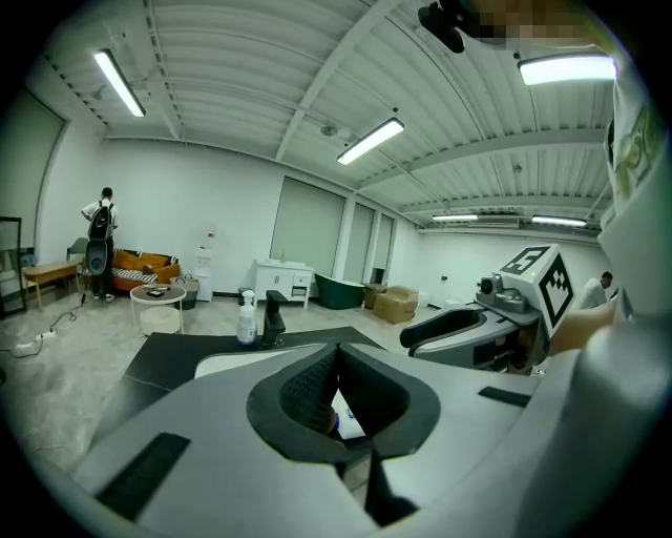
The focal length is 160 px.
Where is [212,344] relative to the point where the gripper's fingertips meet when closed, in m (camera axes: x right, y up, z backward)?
(-0.407, -0.193, -0.298)

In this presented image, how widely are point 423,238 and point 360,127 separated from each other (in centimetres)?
455.4

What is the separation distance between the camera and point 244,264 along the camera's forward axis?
2.783m

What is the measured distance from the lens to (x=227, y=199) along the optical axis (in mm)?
2447

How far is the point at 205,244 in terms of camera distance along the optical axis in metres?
2.214

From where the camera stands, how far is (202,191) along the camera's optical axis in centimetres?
217.2

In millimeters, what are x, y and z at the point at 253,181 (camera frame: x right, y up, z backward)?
(-1598, 1676, -2652)

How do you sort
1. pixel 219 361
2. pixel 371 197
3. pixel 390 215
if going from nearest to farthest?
pixel 219 361 < pixel 371 197 < pixel 390 215

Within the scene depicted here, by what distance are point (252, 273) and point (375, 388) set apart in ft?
10.753

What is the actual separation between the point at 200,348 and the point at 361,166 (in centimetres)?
351.2

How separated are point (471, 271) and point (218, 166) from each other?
669.8 cm

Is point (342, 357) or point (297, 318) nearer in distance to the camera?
point (342, 357)

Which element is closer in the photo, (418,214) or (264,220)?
(264,220)

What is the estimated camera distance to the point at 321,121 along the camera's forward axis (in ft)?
5.605

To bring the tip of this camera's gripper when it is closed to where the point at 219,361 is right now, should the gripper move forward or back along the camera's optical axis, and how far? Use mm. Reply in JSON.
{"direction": "forward", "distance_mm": 250}

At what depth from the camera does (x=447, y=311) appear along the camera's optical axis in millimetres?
177

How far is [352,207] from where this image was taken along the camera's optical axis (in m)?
3.893

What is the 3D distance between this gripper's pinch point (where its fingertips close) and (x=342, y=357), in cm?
1.5

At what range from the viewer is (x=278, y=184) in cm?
293.2

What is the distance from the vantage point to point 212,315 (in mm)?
1906

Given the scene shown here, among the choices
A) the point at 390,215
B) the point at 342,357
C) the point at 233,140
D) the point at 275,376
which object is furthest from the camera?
the point at 390,215

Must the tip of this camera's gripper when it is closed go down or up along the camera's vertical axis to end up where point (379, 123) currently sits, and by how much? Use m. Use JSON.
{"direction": "up", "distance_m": 1.993}

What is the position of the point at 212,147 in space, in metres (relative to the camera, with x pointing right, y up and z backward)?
(-2.312, 2.252, -2.091)

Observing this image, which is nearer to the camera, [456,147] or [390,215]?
[456,147]

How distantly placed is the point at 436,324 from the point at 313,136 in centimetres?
297.4

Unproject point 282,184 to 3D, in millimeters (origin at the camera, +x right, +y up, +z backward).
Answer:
(-1129, 1769, -3052)

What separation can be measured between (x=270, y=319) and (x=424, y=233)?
19.825ft
